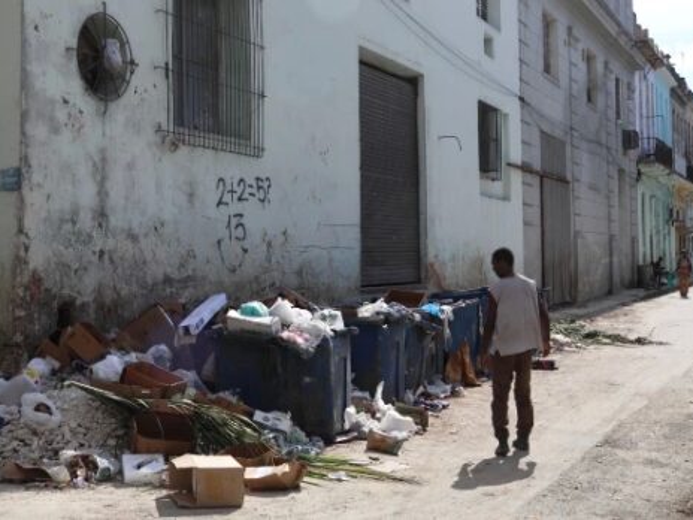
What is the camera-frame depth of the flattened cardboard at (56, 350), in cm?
679.3
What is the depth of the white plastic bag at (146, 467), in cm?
548.0
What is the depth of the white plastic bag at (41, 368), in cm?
664.5
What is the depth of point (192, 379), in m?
6.97
